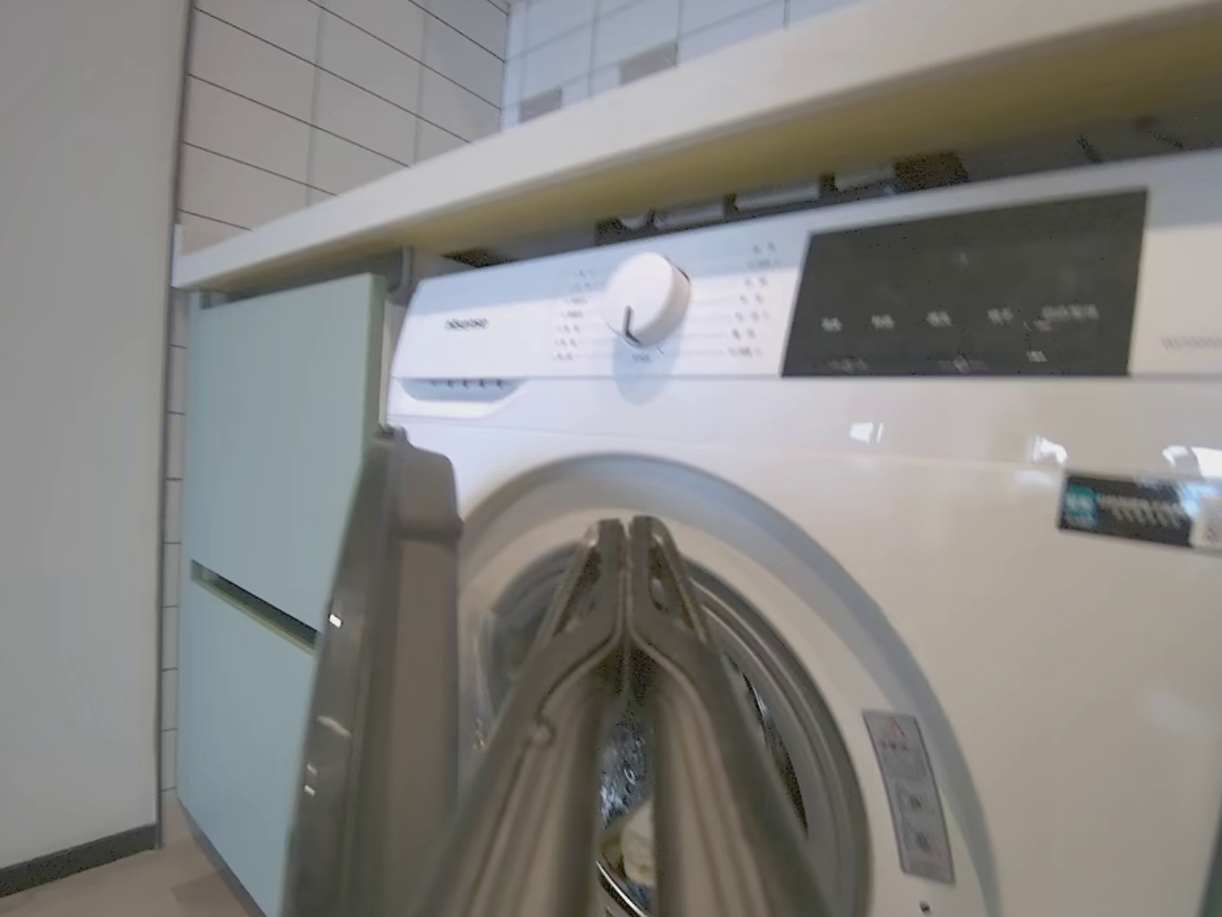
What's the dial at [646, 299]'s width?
0.051 m.
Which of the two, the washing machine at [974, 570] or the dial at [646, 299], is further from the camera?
The dial.
